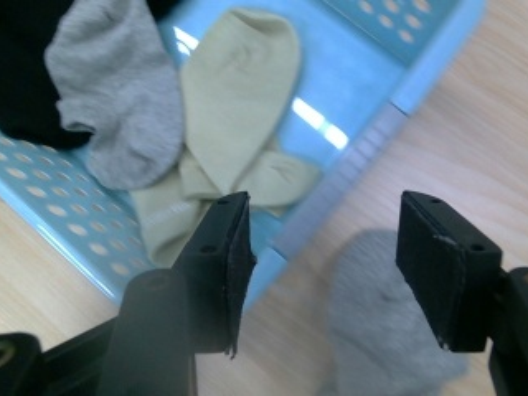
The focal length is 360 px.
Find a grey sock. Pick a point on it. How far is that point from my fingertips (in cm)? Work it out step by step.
Where the fingertips would meet: at (321, 218), depth ≈ 11.2 cm
Grey sock: at (113, 70), depth ≈ 23.5 cm
Forward = object depth − fingertip depth = 23.5 − 11.2 = 12.3 cm
Right of the fingertips ≈ -12.8 cm
Down from the fingertips ≈ -9.1 cm
Total distance = √(forward² + right² + down²) = √(12.3² + (-12.8)² + (-9.1)²) = 19.9 cm
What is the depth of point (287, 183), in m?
0.222
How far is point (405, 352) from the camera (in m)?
0.198
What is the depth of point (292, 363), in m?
0.238
